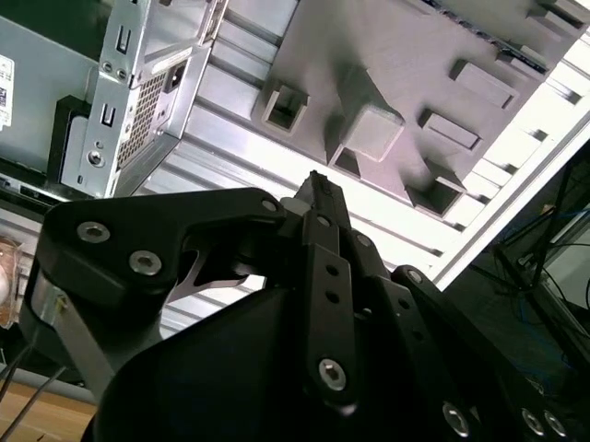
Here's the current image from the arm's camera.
- Distance of the surface at (x=562, y=267) from camera < 20 in?
a: No
b: Yes
- a
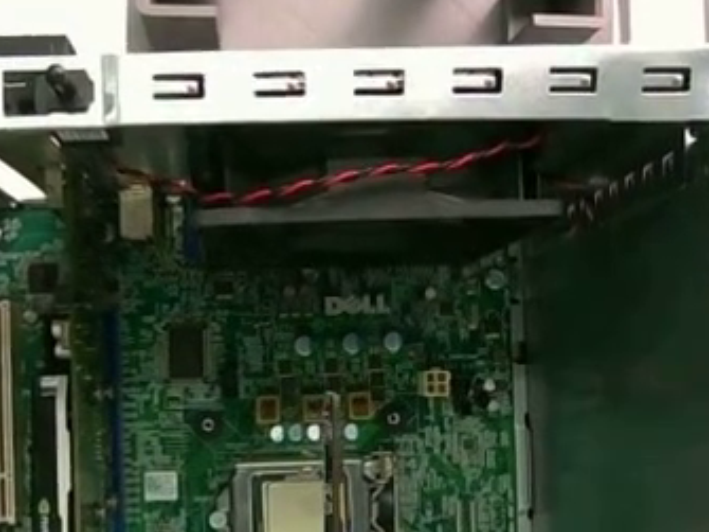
- Distance of the surface at (x=244, y=397) from camera < 20 in?
a: No
b: Yes
- b
